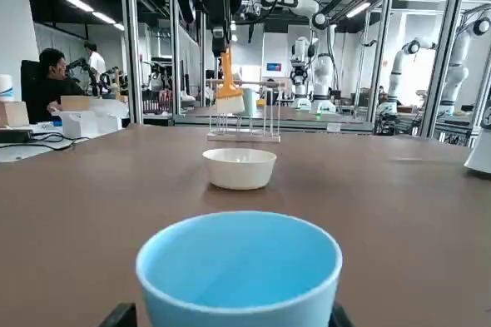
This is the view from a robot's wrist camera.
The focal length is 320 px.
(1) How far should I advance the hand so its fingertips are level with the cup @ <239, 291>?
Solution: Depth-wise, along the approach, the cup @ <239, 291> lies in front of the fingers by 0.2 inches.
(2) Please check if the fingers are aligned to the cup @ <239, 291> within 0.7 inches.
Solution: Yep
